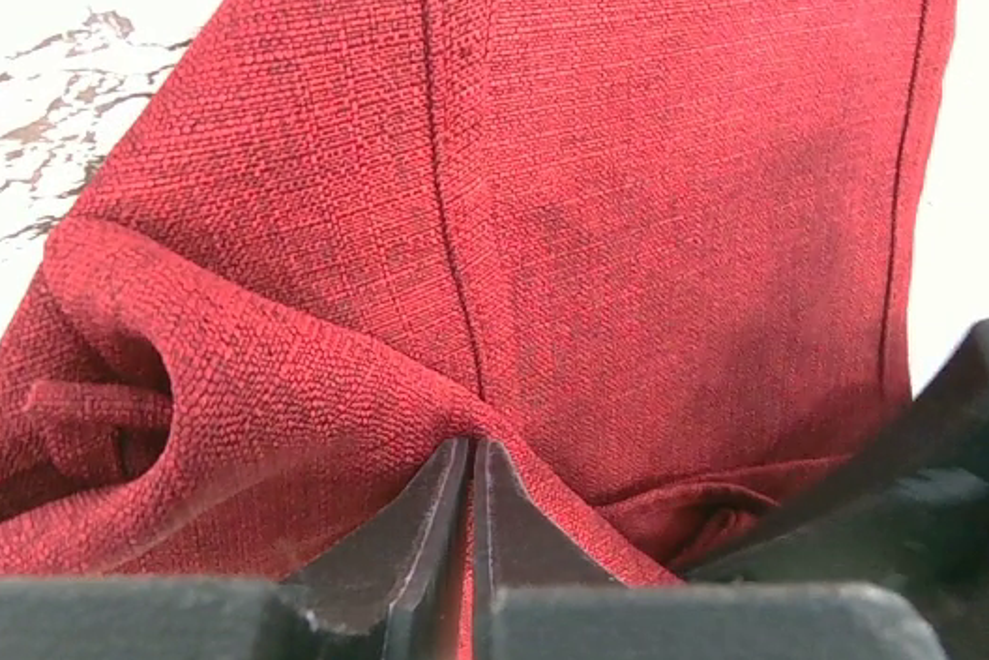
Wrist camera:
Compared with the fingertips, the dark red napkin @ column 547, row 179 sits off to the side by 0.6 inches to the right.
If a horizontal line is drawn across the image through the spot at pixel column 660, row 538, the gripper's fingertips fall above it.
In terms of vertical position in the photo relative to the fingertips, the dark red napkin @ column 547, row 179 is further up.
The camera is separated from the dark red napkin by 6.0 inches.
